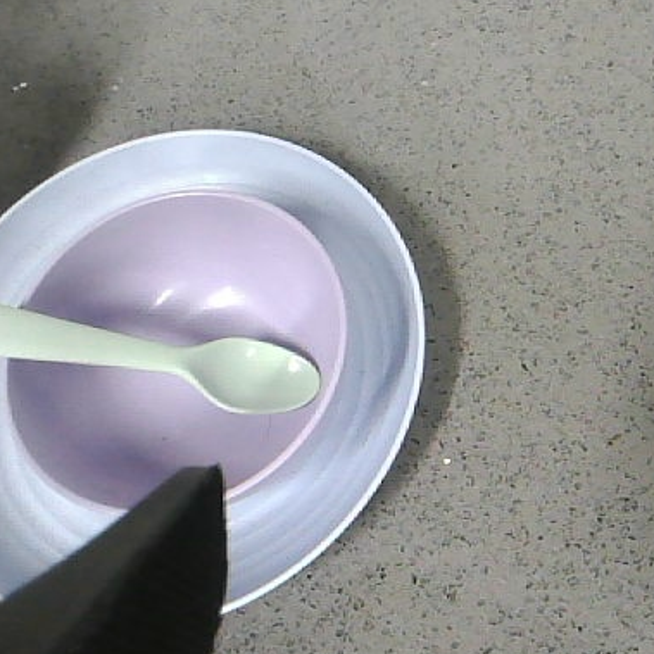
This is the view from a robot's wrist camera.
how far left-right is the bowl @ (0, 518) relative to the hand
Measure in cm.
18.5 cm left or so.
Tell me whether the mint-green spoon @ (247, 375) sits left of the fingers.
yes
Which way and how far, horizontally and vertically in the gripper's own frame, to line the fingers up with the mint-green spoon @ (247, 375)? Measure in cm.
Move the gripper 8.5 cm left and 8.2 cm down.
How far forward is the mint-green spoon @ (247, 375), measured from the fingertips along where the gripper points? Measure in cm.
22.7 cm in the pointing direction.
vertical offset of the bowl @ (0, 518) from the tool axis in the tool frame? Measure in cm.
The up/down move of the end effector in its own frame that lines it up with the bowl @ (0, 518) is 13.3 cm down.
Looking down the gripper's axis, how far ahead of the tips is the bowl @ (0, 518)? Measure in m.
0.200 m forward.
